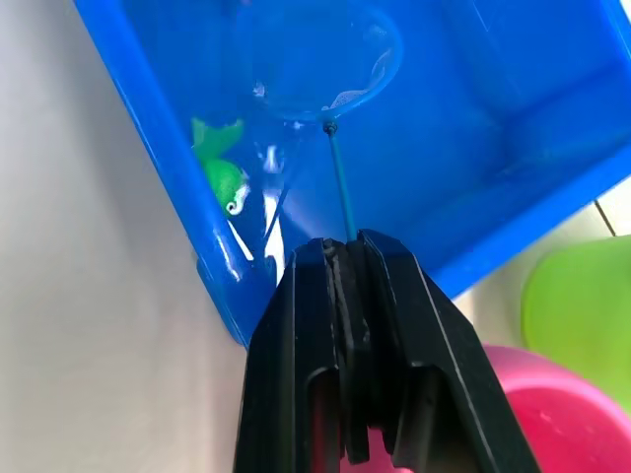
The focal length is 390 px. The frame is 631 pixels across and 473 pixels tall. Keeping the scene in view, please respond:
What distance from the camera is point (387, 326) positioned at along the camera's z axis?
0.203ft

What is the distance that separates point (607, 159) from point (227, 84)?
0.159 m

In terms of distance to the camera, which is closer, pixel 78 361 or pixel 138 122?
pixel 138 122

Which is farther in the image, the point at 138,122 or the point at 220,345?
the point at 220,345

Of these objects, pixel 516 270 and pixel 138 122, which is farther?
pixel 516 270

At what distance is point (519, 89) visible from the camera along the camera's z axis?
8.17 inches

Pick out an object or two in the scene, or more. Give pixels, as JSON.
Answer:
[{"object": "net", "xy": [320, 54]}]

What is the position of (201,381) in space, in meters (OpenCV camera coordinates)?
(-0.051, 0.066, 0.171)

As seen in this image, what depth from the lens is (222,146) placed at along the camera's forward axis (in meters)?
0.168

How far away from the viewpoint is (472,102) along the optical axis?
0.214 m

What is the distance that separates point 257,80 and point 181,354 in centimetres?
12.7

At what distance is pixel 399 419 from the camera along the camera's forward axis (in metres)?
0.060

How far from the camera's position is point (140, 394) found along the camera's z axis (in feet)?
0.535

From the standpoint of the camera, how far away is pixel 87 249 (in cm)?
16.5

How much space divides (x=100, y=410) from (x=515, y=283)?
0.222m

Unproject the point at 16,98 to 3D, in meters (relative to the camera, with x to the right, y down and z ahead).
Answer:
(-0.130, -0.059, 0.166)

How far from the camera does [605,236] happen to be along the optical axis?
0.247m

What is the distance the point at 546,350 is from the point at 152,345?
0.647 ft
